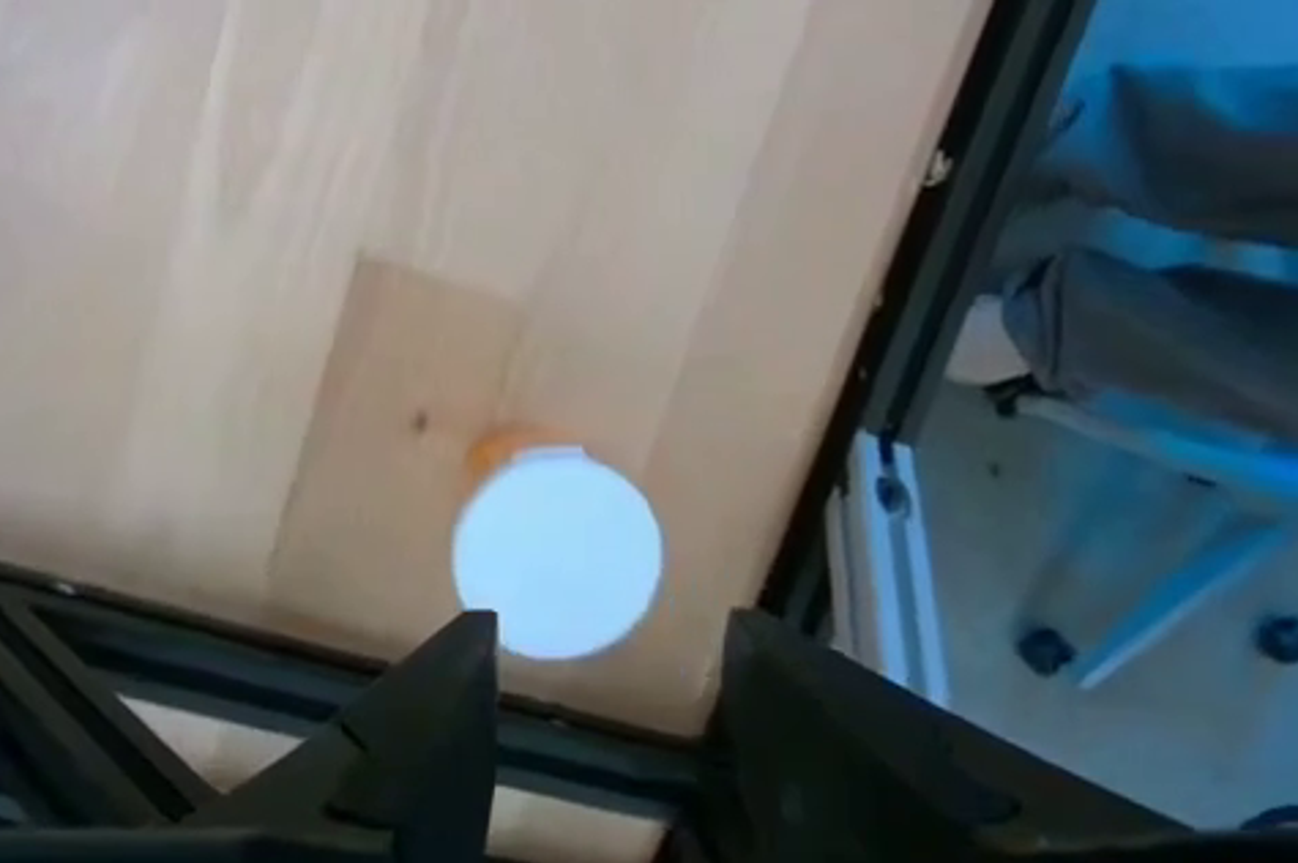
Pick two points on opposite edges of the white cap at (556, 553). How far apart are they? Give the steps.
True size ~ 4.7 cm
Edges: (485, 482), (633, 630)
Size in the image = sqrt((633 - 485)**2 + (630 - 482)**2) = 209 px
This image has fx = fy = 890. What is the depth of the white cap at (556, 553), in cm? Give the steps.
Distance from the camera = focal length * true size / size in the image = 890 * 4.7 / 209 = 20.0 cm
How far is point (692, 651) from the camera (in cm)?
27.8
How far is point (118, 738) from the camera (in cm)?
18.4
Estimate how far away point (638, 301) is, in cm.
24.9
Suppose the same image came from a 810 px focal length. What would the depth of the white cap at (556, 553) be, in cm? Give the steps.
Distance from the camera = focal length * true size / size in the image = 810 * 4.7 / 209 = 18.2 cm
